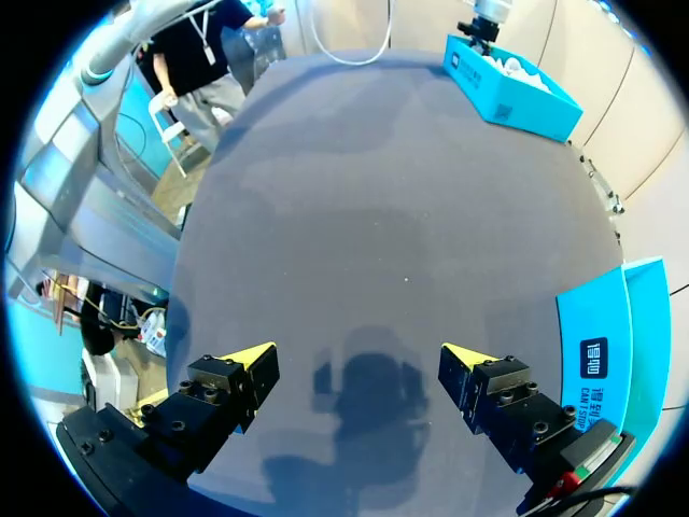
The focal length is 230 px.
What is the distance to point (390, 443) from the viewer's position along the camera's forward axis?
0.701ft

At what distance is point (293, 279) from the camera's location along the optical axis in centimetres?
29.3

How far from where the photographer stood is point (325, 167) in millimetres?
356

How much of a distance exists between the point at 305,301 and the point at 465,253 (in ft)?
0.737

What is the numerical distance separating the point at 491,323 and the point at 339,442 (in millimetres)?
247

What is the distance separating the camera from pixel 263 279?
0.296 metres

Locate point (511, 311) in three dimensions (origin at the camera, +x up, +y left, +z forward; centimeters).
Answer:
(-6.4, -21.0, 25.7)

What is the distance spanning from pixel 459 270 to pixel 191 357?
418mm

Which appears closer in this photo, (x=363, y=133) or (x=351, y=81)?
(x=363, y=133)

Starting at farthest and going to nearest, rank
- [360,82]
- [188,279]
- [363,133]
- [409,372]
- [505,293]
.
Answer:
[360,82]
[363,133]
[188,279]
[505,293]
[409,372]

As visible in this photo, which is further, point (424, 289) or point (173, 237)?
point (173, 237)

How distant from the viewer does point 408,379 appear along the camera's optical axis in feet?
0.792

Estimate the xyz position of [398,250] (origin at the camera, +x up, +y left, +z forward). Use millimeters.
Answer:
(20, -52, 297)

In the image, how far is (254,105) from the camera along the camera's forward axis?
475mm

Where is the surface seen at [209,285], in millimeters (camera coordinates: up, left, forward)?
(-32, 234, 298)

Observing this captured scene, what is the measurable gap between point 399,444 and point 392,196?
0.343m

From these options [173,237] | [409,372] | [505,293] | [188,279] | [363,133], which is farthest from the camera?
[173,237]

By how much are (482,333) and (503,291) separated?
67 millimetres

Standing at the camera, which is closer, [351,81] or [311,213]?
[311,213]

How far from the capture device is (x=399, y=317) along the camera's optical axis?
26.8 cm

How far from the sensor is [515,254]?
0.930 feet

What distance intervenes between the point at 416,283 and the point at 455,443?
0.225 metres

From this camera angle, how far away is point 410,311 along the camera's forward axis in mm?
269
